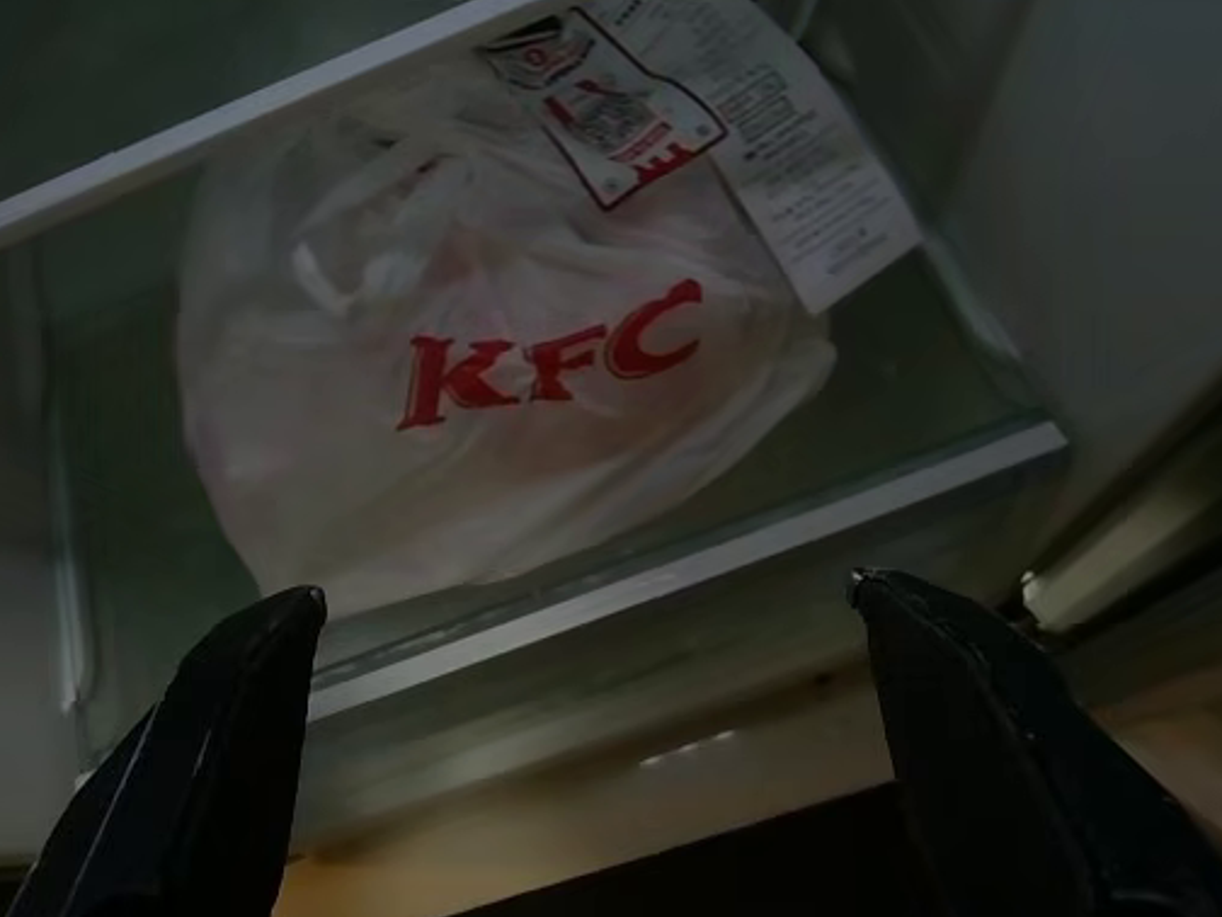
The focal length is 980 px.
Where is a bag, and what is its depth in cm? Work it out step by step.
Pixel: (457, 369)
Edge pixels: (188, 438), (741, 214)
Size in the image = sqrt((741 - 188)**2 + (438 - 214)**2) = 597 px
Actual size ~ 21.9 cm
Depth = focal length * actual size / size in the image = 980 * 21.9 / 597 = 35.9 cm
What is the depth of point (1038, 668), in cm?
8.5
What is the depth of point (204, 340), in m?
0.354
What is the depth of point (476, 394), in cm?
34.2
